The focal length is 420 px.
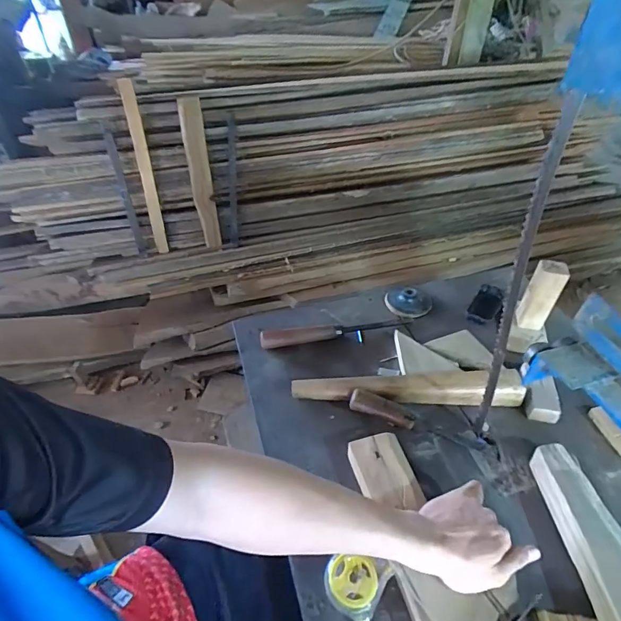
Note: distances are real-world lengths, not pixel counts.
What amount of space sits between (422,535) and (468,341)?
0.410 m

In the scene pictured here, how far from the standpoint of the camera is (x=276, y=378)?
724 millimetres

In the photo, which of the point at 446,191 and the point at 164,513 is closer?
the point at 164,513

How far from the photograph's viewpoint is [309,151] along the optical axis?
5.386 ft

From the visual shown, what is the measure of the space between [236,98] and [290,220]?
0.480 meters

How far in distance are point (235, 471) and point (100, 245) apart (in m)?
1.464

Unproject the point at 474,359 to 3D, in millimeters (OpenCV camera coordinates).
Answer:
(288, 86, 743)

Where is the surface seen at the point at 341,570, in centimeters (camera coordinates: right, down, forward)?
(3.5, 29.9, 48.9)

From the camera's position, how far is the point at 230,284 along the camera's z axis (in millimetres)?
1591

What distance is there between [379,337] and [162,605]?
522mm

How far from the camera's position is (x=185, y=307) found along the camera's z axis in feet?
5.541

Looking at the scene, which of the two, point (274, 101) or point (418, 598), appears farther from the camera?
point (274, 101)

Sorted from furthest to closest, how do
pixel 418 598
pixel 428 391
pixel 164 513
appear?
pixel 428 391 → pixel 418 598 → pixel 164 513

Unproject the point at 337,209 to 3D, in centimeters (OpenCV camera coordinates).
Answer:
(10.7, -40.5, 170.0)

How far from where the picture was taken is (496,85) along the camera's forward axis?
5.611ft

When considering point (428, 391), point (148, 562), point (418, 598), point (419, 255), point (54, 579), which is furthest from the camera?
point (419, 255)

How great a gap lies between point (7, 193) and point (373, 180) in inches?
53.42

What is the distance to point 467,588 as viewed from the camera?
44.2 centimetres

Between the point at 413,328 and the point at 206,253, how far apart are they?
40.00 inches

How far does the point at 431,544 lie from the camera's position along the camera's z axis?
0.437m

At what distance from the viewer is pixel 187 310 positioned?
1.665 meters

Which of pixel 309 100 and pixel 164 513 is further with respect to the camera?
pixel 309 100

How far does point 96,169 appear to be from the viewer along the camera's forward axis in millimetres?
1524
